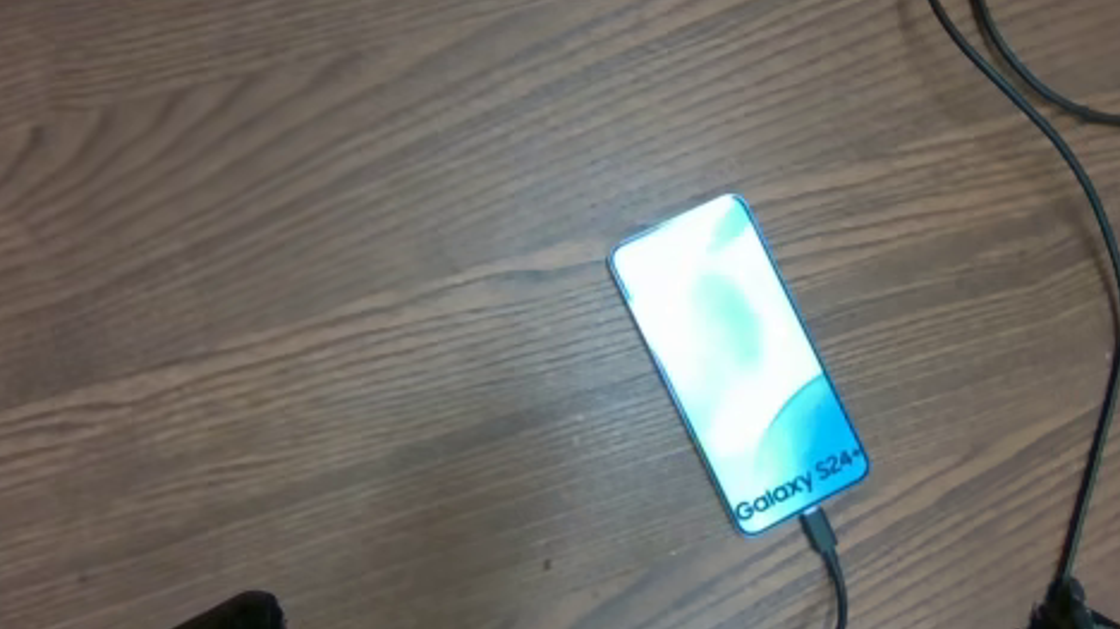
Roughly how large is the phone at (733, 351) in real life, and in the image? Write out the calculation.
Physical span ≈ 15.8 cm
Edges: (670, 218), (807, 508)
Apparent span = √((807 − 670)² + (508 − 218)²) = 321 px
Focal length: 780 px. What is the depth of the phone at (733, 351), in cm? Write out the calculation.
Distance from the camera = focal length × physical span ÷ apparent span = 780 × 15.8 ÷ 321 = 38.4 cm
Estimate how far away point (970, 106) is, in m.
0.421
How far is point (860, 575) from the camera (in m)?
0.395
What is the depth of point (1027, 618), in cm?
40.7
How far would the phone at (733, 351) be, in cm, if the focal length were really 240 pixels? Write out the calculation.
Distance from the camera = focal length × physical span ÷ apparent span = 240 × 15.8 ÷ 321 = 11.8 cm
